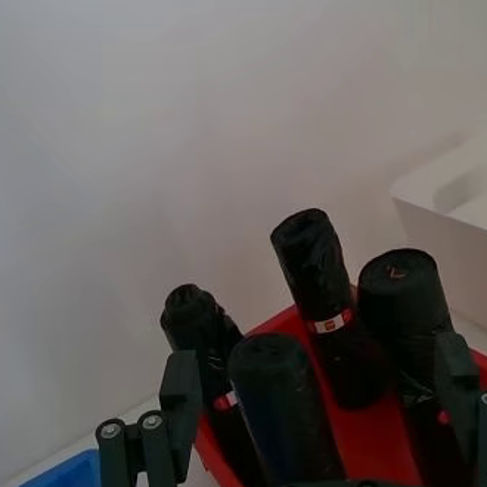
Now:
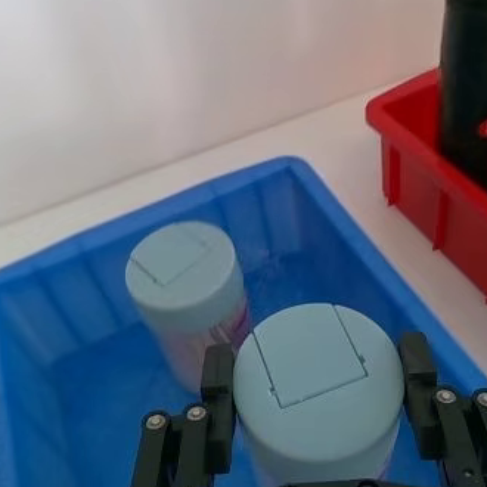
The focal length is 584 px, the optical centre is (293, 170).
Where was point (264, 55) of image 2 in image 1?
[110, 354]
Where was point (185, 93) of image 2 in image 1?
[43, 400]
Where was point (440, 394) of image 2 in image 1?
on the gripper
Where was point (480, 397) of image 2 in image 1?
on the gripper
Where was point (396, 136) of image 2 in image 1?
hidden
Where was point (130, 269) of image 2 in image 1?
out of view
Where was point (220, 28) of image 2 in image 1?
[64, 343]
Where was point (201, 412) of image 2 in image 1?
on the gripper
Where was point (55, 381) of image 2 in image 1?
out of view
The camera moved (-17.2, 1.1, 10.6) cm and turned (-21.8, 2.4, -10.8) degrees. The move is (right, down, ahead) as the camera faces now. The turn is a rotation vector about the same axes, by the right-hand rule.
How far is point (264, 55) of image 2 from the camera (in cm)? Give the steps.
Same point in image 1: (110, 354)
Lens distortion: small
Without the rotation = (110, 354) rotated by (21.8, -2.4, 10.8) degrees = (79, 89)
Parallax in x = 79 - 264 = -185 px
Pixels from centre = 79 - 293 = -214 px
Depth = (focal length * move right - pixels from centre * move ahead) / parallax = (584 * (-17.2) - (-214) * 10.6) / (-185) = (-10044.8 - (-2268.4)) / (-185) = -7776.4 / (-185) = 42.0 cm
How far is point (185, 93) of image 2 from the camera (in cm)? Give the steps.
Same point in image 1: (43, 400)
Lens distortion: small
Without the rotation = (43, 400) rotated by (21.8, -2.4, 10.8) degrees = (12, 120)
Parallax in x = 12 - 185 = -173 px
Pixels from centre = 12 - 293 = -281 px
Depth = (focal length * move right - pixels from centre * move ahead) / parallax = (584 * (-17.2) - (-281) * 10.6) / (-173) = (-10044.8 - (-2978.6)) / (-173) = -7066.2 / (-173) = 40.8 cm
